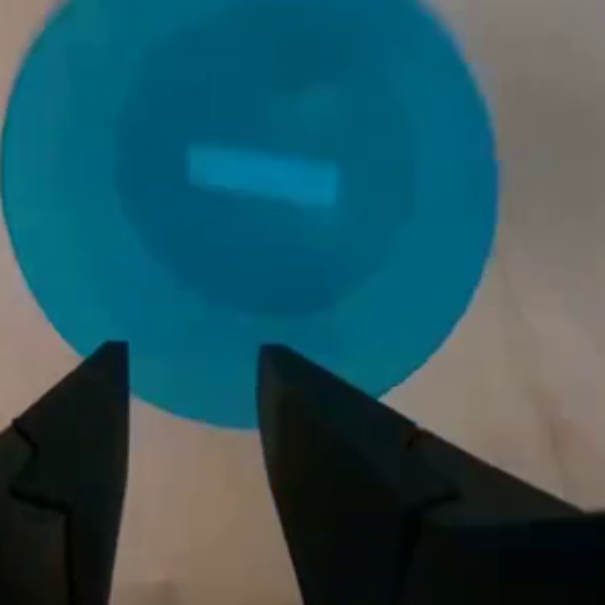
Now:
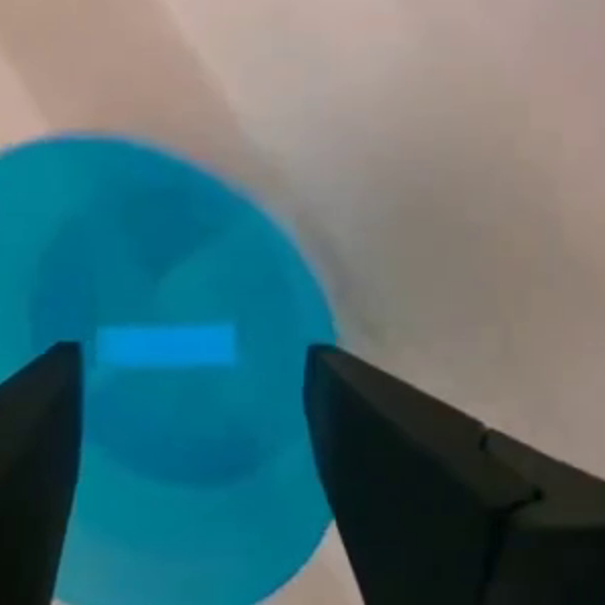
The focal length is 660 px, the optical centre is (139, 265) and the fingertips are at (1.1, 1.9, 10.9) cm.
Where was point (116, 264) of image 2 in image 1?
[247, 73]
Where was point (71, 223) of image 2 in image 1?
[210, 21]
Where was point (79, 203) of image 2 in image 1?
[225, 0]
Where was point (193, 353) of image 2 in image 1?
[289, 188]
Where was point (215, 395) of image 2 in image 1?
[299, 234]
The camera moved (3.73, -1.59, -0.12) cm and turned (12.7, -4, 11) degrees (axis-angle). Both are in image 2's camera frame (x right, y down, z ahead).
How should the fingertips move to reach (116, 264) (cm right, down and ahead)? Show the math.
In image 1: (247, 73)
Lens distortion: small
Corrected for the turn = (247, 73) rotated by (-12.7, 4, -11) degrees = (265, 202)
Shift in x = 265 - 116 = 149 px
Pixels from centre = 265 - 139 = 126 px
Depth = (focal length × move right - pixels from centre × move ahead) / shift = (660 × 3.73 - 126 × (-0.12)) / 149 = (2461.8 - (-15.12)) / 149 = 2476.92 / 149 = 16.6 cm
Right of the camera = (x - centre x) × depth / focal length = (116 - 139) × 16.6 / 660 = -0.6 cm
Down from the camera = (y - centre y) × depth / focal length = (264 - 265) × 16.6 / 660 = 0.0 cm
Offset = (right, down, depth) - fingertips = (-0.6, 0.0, 16.6) - (1.1, 1.9, 10.9) = (-1.7, -1.9, 5.7) cm
Would the fingertips close on that exact spot? no
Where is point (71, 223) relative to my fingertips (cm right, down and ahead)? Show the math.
In image 1: (210, 21)
Lens distortion: small
Corrected for the turn = (210, 21) rotated by (-12.7, 4, -11) degrees = (219, 162)
Shift in x = 219 - 71 = 148 px
Pixels from centre = 219 - 139 = 80 px
Depth = (focal length × move right - pixels from centre × move ahead) / shift = (660 × 3.73 - 80 × (-0.12)) / 148 = (2461.8 - (-9.6)) / 148 = 2471.4 / 148 = 16.7 cm
Right of the camera = (x - centre x) × depth / focal length = (71 - 139) × 16.7 / 660 = -1.7 cm
Down from the camera = (y - centre y) × depth / focal length = (223 - 265) × 16.7 / 660 = -1.1 cm
Offset = (right, down, depth) - fingertips = (-1.7, -1.1, 16.7) - (1.1, 1.9, 10.9) = (-2.8, -3.0, 5.8) cm
Would the fingertips close on that exact spot? no
